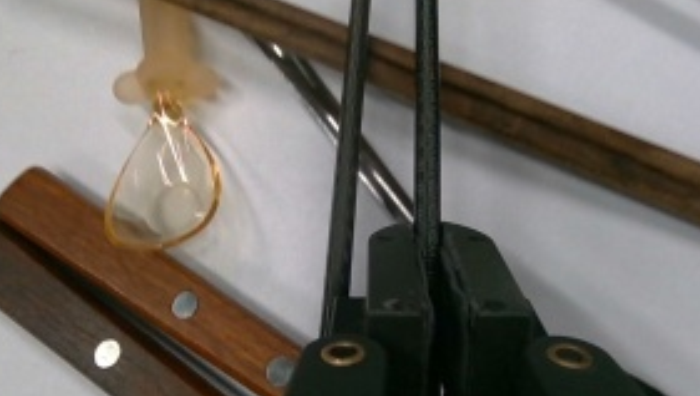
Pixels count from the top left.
Operator: Which has the larger distance to the camera, the spot at [671, 222] or the spot at [561, 379]?
[A] the spot at [561, 379] [B] the spot at [671, 222]
Robot: B
Operator: Which of the spot at [377, 287] and the spot at [688, 90] is the camera farther from?
[A] the spot at [377, 287] [B] the spot at [688, 90]
Robot: B
Operator: Checking: how far is the spot at [230, 222] from my camera right now?
[A] 5 inches [B] 3 inches
Robot: A
Operator: Say the depth of the spot at [651, 295]. Give it in inches. Roughly is fine.
Robot: 5 inches
Operator: how far between the spot at [58, 183] and the spot at [671, 222]
[A] 9 inches [B] 4 inches [C] 6 inches
Robot: C
